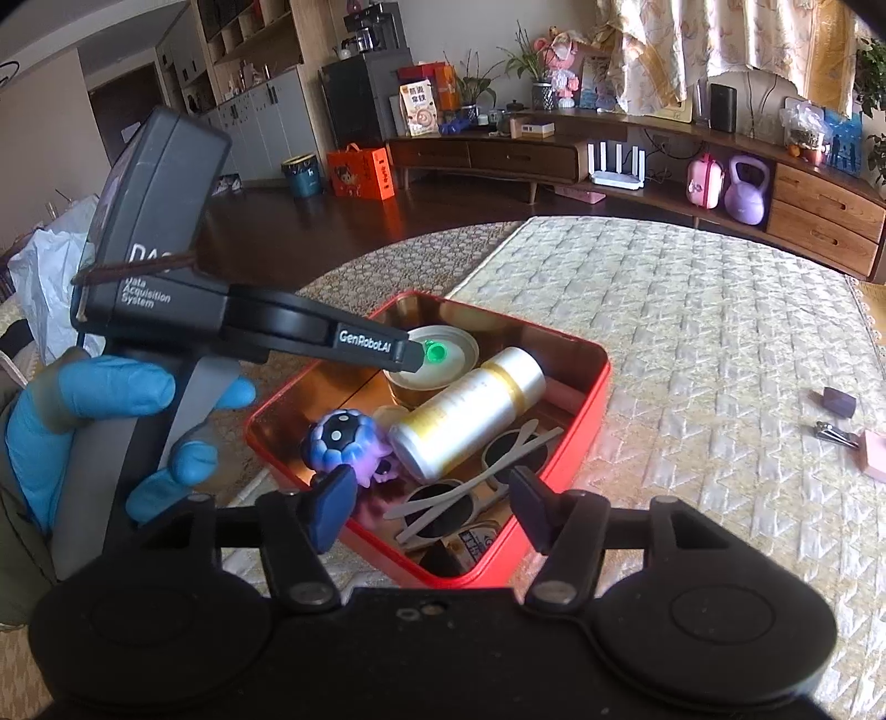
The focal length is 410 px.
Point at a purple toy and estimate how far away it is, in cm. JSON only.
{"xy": [346, 436], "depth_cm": 24.4}
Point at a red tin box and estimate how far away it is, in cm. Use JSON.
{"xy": [576, 368], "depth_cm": 27.5}
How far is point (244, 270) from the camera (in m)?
1.90
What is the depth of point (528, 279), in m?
0.44
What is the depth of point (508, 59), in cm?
162.1
